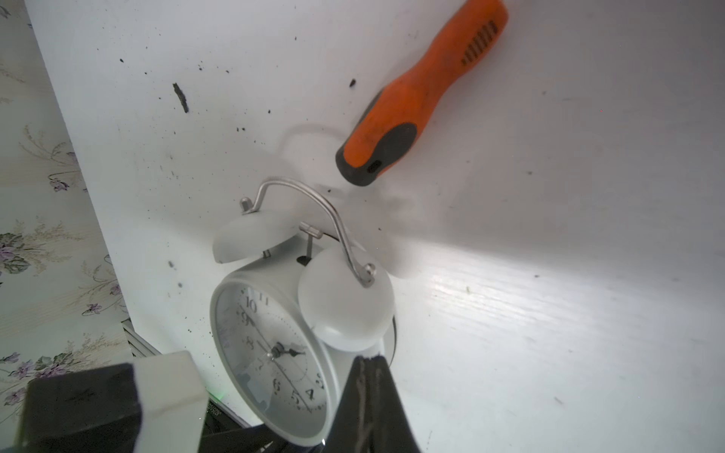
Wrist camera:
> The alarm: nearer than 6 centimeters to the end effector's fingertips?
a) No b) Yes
b)
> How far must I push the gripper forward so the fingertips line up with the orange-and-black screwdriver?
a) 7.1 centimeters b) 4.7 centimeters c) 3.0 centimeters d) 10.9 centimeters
b)
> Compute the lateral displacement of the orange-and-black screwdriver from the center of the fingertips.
Right by 1.3 centimeters
